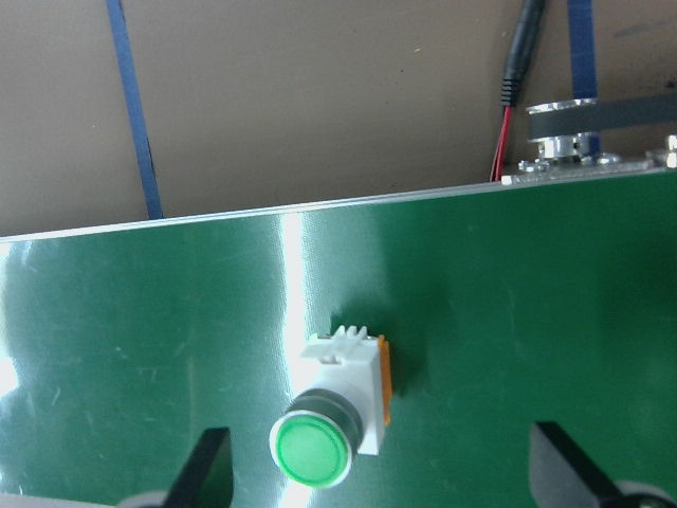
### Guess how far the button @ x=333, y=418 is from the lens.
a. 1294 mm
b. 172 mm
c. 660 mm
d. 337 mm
b

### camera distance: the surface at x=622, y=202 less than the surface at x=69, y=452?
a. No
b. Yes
b

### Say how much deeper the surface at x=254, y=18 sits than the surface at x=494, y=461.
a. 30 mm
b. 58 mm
b

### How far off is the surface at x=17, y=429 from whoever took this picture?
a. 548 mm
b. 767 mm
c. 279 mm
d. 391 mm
c

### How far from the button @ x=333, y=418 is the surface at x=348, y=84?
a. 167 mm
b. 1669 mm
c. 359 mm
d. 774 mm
a

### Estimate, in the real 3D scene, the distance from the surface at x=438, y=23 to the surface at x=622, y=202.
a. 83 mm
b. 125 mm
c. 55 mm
b

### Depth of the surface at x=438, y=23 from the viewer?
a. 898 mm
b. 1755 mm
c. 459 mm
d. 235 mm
d

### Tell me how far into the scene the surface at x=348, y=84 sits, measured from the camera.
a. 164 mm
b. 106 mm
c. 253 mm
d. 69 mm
c

